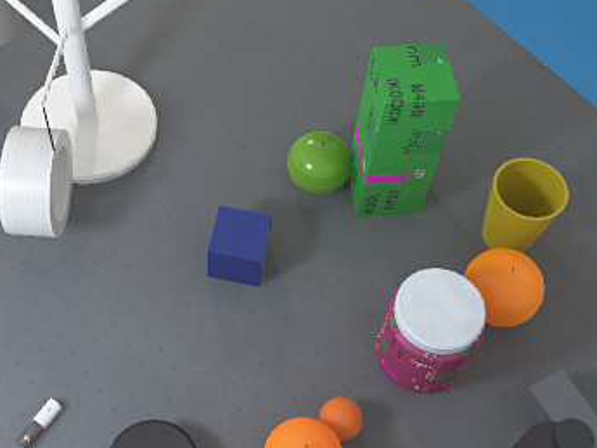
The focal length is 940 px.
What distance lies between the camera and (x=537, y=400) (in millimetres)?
908

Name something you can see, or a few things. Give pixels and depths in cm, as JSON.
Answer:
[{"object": "battery", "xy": [38, 424], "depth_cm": 86.5}, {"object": "box", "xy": [402, 128], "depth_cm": 88.9}, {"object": "jar", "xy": [430, 331], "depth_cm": 84.2}]

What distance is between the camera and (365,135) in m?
0.945

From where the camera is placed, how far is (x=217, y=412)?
900 millimetres

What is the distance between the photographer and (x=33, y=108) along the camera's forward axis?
3.442ft

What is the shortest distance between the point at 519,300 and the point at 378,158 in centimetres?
19.0

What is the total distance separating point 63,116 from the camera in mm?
1046

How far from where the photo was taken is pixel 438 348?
0.836 meters

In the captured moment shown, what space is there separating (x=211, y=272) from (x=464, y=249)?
0.268 metres

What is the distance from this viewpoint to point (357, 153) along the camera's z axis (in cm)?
99.5

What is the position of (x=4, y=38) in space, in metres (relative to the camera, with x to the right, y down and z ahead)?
(-0.323, -0.204, 1.011)

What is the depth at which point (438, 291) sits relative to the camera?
0.862 m

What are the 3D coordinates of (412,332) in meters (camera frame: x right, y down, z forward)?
(0.099, 0.095, 0.839)
